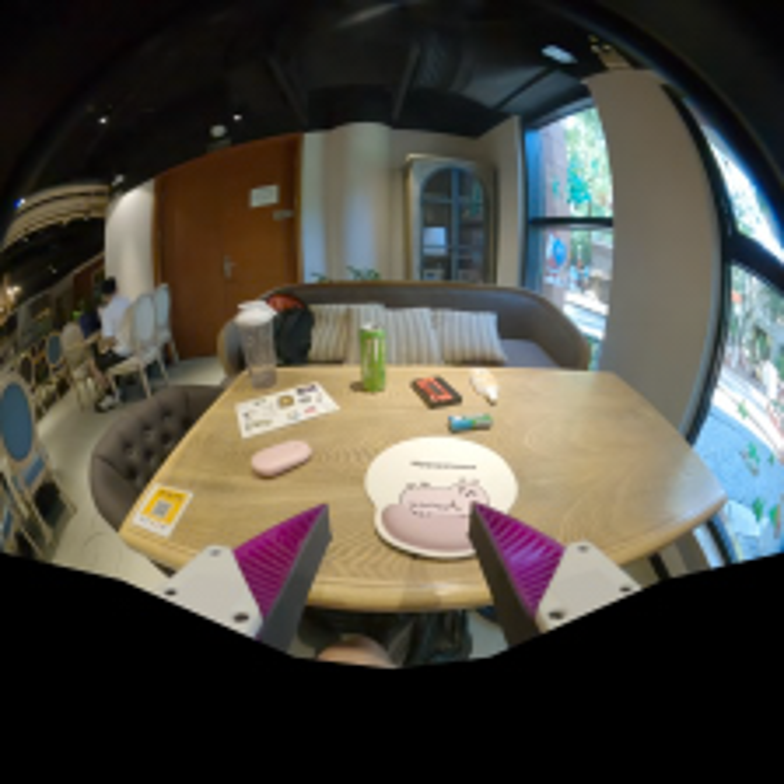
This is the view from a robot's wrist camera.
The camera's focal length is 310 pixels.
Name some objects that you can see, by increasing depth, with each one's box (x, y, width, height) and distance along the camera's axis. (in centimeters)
pink case: [382, 504, 90, 49]; 34.8 cm
yellow QR code card: [133, 483, 59, 53]; 35.6 cm
white round placemat: [364, 438, 154, 122]; 44.6 cm
pink case: [252, 441, 60, 39]; 47.5 cm
clear plastic pitcher: [234, 301, 42, 87]; 65.0 cm
green drink can: [360, 326, 25, 66]; 65.5 cm
black and red box: [413, 378, 49, 32]; 67.5 cm
white plastic bottle: [469, 368, 28, 34]; 72.6 cm
striped pillow: [434, 312, 74, 52]; 145.2 cm
striped pillow: [385, 308, 59, 56]; 146.7 cm
black backpack: [273, 304, 42, 60]; 152.1 cm
striped pillow: [346, 304, 39, 60]; 153.9 cm
striped pillow: [308, 304, 42, 60]; 160.3 cm

